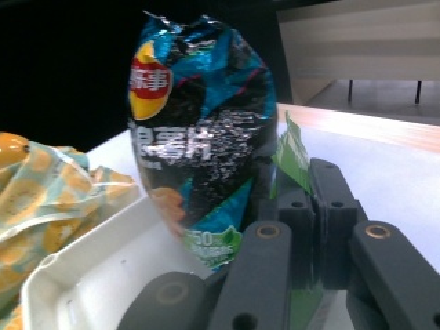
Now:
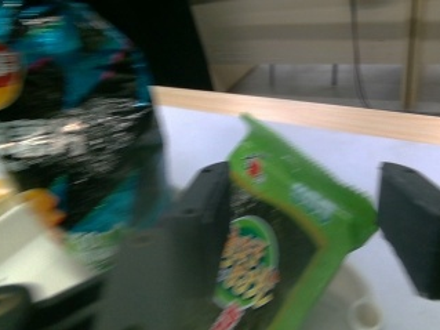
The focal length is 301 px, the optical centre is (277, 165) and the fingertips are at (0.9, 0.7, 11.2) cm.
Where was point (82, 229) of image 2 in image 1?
[202, 227]
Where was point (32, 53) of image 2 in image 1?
[185, 71]
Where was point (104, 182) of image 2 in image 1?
[224, 187]
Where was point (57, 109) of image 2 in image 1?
[194, 119]
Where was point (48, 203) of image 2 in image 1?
[176, 200]
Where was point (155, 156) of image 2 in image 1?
[270, 166]
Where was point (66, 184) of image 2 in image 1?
[192, 185]
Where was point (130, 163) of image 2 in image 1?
[248, 171]
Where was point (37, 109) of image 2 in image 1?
[177, 118]
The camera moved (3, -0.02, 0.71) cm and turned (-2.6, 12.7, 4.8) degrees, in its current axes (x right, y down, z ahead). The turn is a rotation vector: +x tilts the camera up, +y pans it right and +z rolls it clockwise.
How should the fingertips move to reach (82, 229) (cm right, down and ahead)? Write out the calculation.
In image 1: (202, 227)
Lens distortion: small
With the camera's turn undone = (202, 227) rotated by (2.6, -12.7, -4.8) degrees = (132, 227)
Parallax in x = 132 - 82 = 50 px
Pixels from centre = 132 - 277 = -145 px
Depth = (focal length * move right - pixels from centre * move ahead) / parallax = (301 * 3 - (-145) * 0.71) / 50 = (903 - (-102.95)) / 50 = 1005.95 / 50 = 20.1 cm
Right of the camera ≈ -13.2 cm
Down from the camera ≈ 4.4 cm
Offset = (right, down, depth) - fingertips = (-13.2, 4.4, 20.1) - (0.9, 0.7, 11.2) = (-14.1, 3.7, 8.9) cm
Between the fingers? no
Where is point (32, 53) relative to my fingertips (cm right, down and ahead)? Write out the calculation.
In image 1: (185, 71)
Lens distortion: small
With the camera's turn undone = (185, 71) rotated by (2.6, -12.7, -4.8) degrees = (94, 57)
Parallax in x = 94 - 32 = 62 px
Pixels from centre = 94 - 277 = -183 px
Depth = (focal length * move right - pixels from centre * move ahead) / parallax = (301 * 3 - (-183) * 0.71) / 62 = (903 - (-129.93)) / 62 = 1032.93 / 62 = 16.7 cm
Right of the camera ≈ -13.8 cm
Down from the camera ≈ -6.2 cm
Offset = (right, down, depth) - fingertips = (-13.8, -6.2, 16.7) - (0.9, 0.7, 11.2) = (-14.7, -6.9, 5.5) cm
Between the fingers? no
